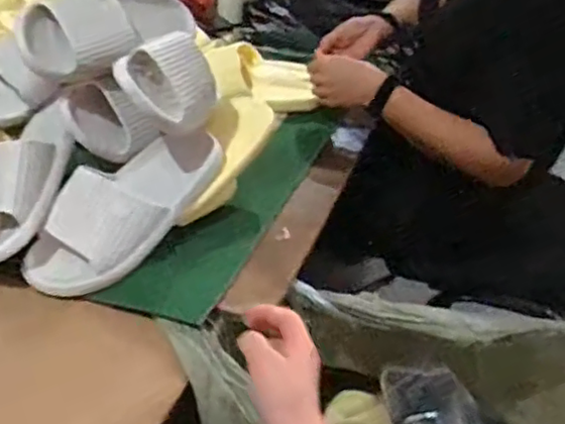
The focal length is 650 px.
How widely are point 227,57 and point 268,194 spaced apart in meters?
0.388

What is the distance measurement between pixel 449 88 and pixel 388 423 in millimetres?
816

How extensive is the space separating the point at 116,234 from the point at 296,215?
27.6 centimetres

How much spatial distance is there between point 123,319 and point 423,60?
989mm

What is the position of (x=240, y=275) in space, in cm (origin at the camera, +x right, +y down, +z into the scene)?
(-4.9, 7.4, 76.6)

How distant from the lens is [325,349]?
961 millimetres

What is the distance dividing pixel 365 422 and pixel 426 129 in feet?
2.016

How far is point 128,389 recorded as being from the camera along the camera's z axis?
625 millimetres

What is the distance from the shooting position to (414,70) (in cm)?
146.6

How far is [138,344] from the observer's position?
662mm

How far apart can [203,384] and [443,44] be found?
97.8cm

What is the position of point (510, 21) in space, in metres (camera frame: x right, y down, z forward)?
(0.414, -0.346, 1.204)

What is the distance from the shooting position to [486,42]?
127.0 cm

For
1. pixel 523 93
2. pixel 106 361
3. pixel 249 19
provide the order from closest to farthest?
pixel 106 361, pixel 523 93, pixel 249 19

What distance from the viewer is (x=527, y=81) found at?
4.089 feet

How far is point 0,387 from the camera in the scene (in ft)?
1.982

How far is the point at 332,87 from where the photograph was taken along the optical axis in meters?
1.137

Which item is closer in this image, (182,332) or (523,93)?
(182,332)

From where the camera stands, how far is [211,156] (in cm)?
83.9

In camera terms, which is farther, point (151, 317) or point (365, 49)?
point (365, 49)

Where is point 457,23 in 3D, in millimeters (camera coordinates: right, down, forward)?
(348, -375, 1315)

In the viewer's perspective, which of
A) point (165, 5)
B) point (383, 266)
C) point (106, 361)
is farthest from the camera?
point (383, 266)

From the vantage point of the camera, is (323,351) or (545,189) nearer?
(323,351)
